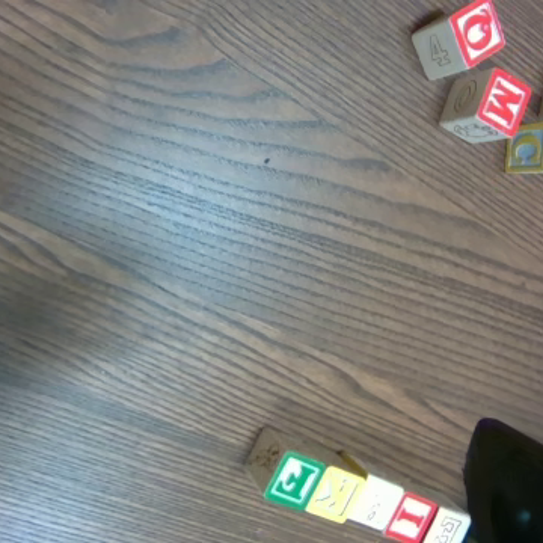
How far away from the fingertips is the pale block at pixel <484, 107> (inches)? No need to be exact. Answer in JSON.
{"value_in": 11}
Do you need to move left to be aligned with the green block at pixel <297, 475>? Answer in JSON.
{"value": false}
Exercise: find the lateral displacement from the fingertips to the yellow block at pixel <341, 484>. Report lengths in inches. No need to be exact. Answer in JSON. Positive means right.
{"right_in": 3}
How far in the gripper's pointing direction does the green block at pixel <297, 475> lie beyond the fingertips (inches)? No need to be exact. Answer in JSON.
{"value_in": 5}
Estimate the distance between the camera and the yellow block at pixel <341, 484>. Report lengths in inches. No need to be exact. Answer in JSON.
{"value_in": 11}
